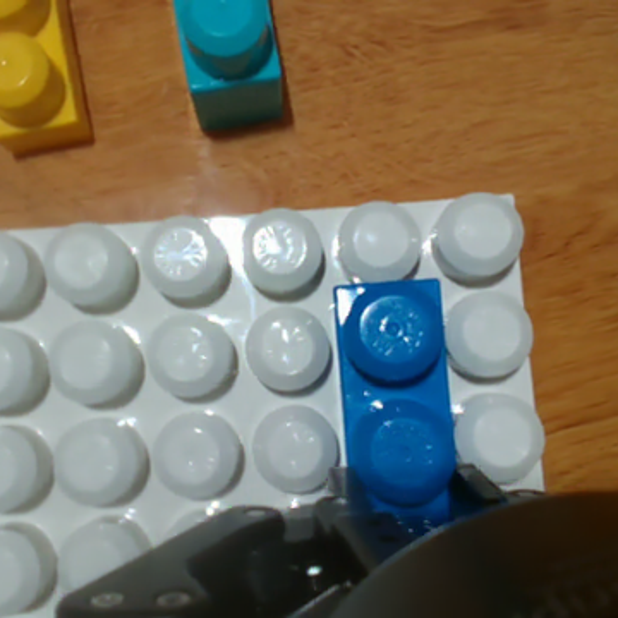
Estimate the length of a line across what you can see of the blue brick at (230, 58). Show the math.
Real span: about 3.1 cm
Endpoints: (186, 67), (278, 50)
Span in the image = sqrt((278 - 186)^2 + (67 - 50)^2) = 94 px
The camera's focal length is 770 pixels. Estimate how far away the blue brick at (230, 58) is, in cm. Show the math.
Depth = focal length * real span / span in the image = 770 * 3.1 / 94 = 25.4 cm
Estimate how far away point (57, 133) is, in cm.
28.2
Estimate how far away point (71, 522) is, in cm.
25.1
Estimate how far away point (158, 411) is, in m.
0.254
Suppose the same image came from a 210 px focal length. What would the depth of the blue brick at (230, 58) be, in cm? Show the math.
Depth = focal length * real span / span in the image = 210 * 3.1 / 94 = 6.9 cm
